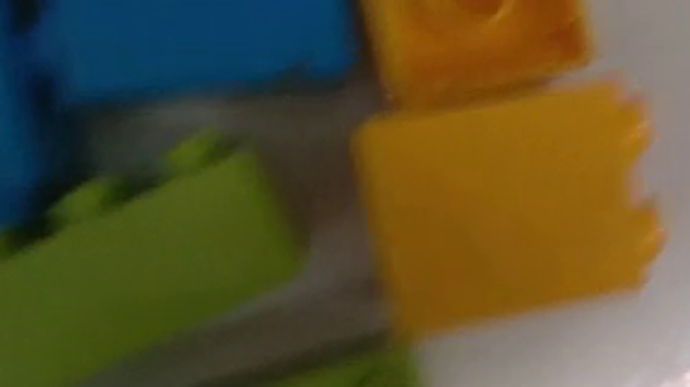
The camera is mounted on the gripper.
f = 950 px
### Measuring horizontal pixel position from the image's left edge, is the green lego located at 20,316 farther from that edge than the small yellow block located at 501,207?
No.

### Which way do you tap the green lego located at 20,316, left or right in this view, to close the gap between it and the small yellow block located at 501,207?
Right.

